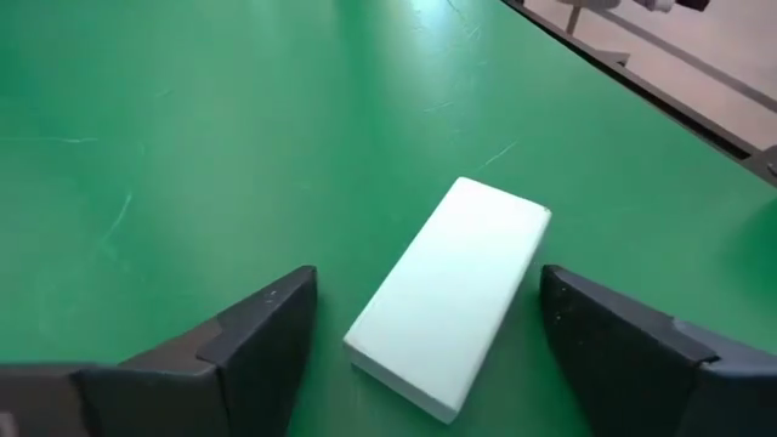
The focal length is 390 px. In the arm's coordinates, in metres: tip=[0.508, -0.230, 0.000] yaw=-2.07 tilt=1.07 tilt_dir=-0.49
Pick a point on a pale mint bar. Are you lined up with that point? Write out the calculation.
Pale mint bar: at (447, 291)
Going straight down, the gripper lands at: (428, 290)
Error right in the picture ≈ 0.003 m
Error up in the picture ≈ -0.011 m
Picture right, in the arm's axes = (cos(yaw), sin(yaw)) = (cos(-2.07), sin(-2.07)) = (-0.479, -0.878)
Picture up, in the arm's axes = (-sin(yaw), cos(yaw)) = (0.878, -0.479)
Move = error right × picture right + error up × picture up = 0.003 × (-0.479, -0.878) + (-0.011) × (0.878, -0.479) = (-0.011, 0.003) m
Goal = tip + move = (0.508, -0.230) + (-0.011, 0.003) = (0.497, -0.227) m
Distance to move = √((-0.011)² + 0.003²) = 0.011 m
Lined up (within 0.02 m)? 0.011 < 0.02, so yes
